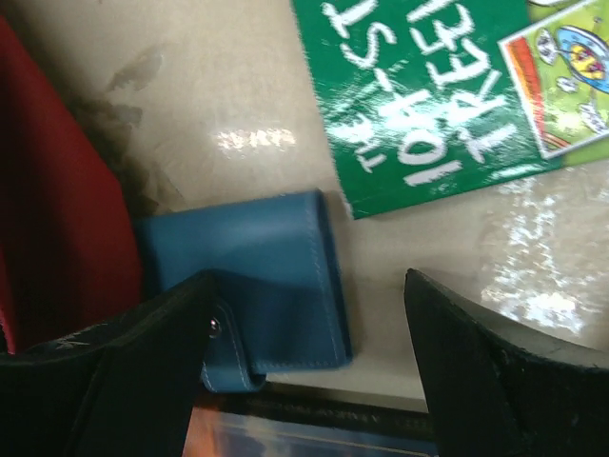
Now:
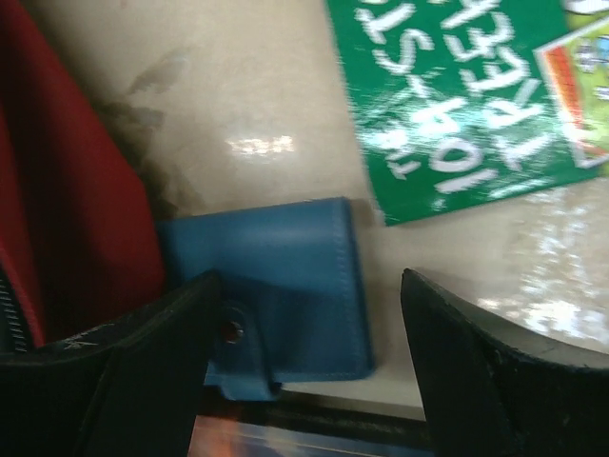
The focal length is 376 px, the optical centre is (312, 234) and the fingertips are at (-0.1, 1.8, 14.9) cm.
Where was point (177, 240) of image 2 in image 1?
[156, 237]
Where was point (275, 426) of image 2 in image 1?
[255, 415]
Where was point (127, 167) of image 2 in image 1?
[104, 164]
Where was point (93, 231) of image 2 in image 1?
[70, 229]
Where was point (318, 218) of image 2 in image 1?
[292, 212]
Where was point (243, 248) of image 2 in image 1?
[221, 244]
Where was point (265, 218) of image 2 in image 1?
[243, 213]
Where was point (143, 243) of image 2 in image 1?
[120, 239]
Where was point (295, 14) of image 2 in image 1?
[267, 9]
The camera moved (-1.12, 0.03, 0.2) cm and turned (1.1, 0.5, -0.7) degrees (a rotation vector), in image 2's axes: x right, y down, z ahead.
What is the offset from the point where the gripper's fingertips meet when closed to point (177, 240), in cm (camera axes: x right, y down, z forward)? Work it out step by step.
Same point in image 1: (156, 237)
Lens distortion: small
Corrected for the turn = (156, 237) rotated by (-1.1, -0.5, 0.7) degrees = (152, 242)
Parallax in x = 152 - 177 = -25 px
Pixels from centre = 152 - 312 = -160 px
Depth = (focal length * move right - pixels from centre * move ahead) / parallax = (376 * (-1.12) - (-160) * 0.2) / (-25) = (-421.12 - (-32)) / (-25) = -389.12 / (-25) = 15.6 cm
Right of the camera = (x - centre x) * depth / focal length = (177 - 312) * 15.6 / 376 = -5.6 cm
Down from the camera = (y - centre y) * depth / focal length = (240 - 234) * 15.6 / 376 = 0.2 cm
From the fingertips = (right, down, depth) - fingertips = (-5.6, 0.2, 15.6) - (-0.1, 1.8, 14.9) = (-5.5, -1.6, 0.7) cm
Between the fingers? no
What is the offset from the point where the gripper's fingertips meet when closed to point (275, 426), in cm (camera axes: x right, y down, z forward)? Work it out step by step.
Same point in image 1: (255, 415)
Lens distortion: small
Corrected for the turn = (255, 415) rotated by (-1.1, -0.5, 0.7) degrees = (249, 423)
Parallax in x = 249 - 275 = -26 px
Pixels from centre = 249 - 312 = -63 px
Depth = (focal length * move right - pixels from centre * move ahead) / parallax = (376 * (-1.12) - (-63) * 0.2) / (-26) = (-421.12 - (-12.6)) / (-26) = -408.52 / (-26) = 15.7 cm
Right of the camera = (x - centre x) * depth / focal length = (275 - 312) * 15.7 / 376 = -1.5 cm
Down from the camera = (y - centre y) * depth / focal length = (426 - 234) * 15.7 / 376 = 8.0 cm
From the fingertips = (right, down, depth) - fingertips = (-1.5, 8.0, 15.7) - (-0.1, 1.8, 14.9) = (-1.4, 6.2, 0.8) cm
Between the fingers? no
